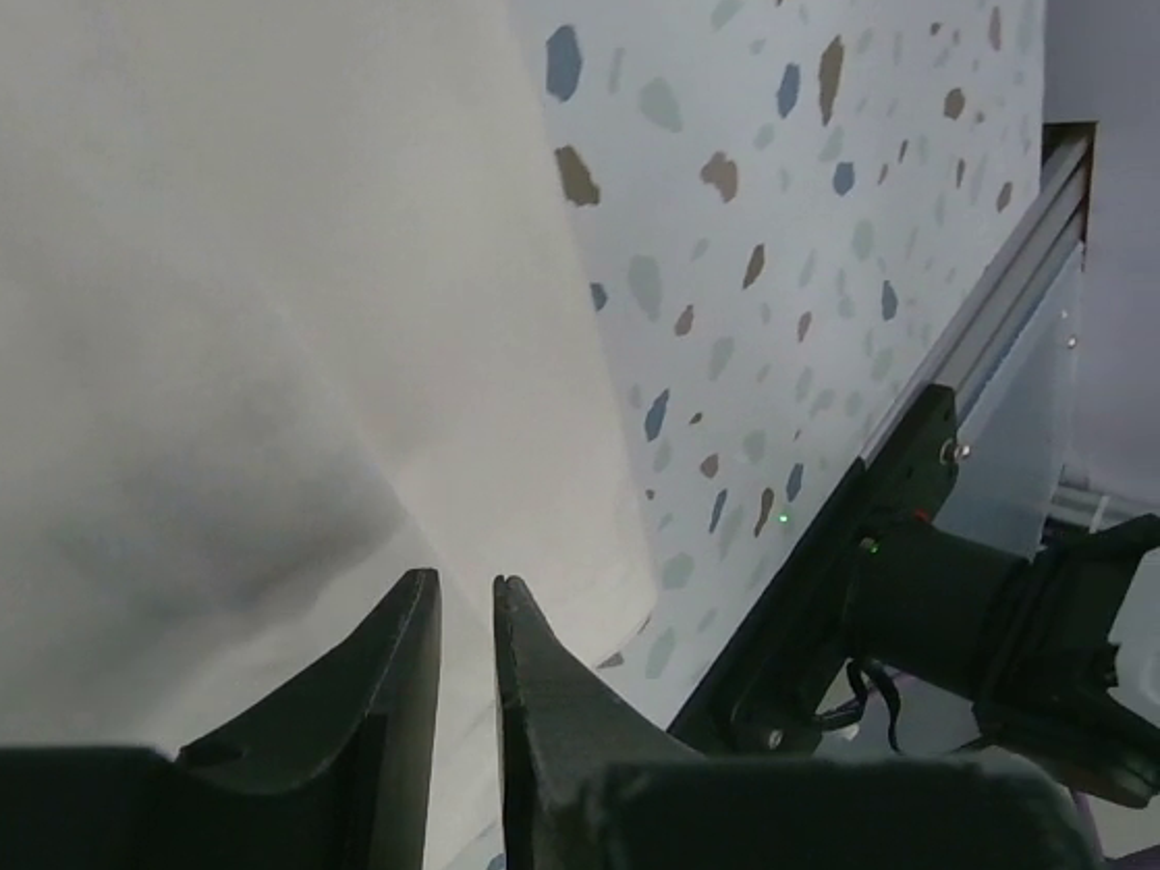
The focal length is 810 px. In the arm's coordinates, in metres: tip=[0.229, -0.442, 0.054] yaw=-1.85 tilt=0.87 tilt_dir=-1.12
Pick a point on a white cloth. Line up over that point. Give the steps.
White cloth: at (216, 341)
Spot straight below the gripper: (349, 523)
Error right in the picture ~ -0.026 m
Error up in the picture ~ 0.044 m
Picture right, in the arm's axes = (cos(yaw), sin(yaw)) = (cos(-1.85), sin(-1.85)) = (-0.276, -0.961)
Picture up, in the arm's axes = (-sin(yaw), cos(yaw)) = (0.961, -0.276)
Move = error right * picture right + error up * picture up = -0.026 * (-0.276, -0.961) + 0.044 * (0.961, -0.276) = (0.049, 0.013) m
Target = tip + move = (0.229, -0.442) + (0.049, 0.013) = (0.278, -0.429) m
Length of the move = sqrt(0.049**2 + 0.013**2) = 0.051 m
Lined up before moving (within 0.02 m)? 0.051 >= 0.02, so no
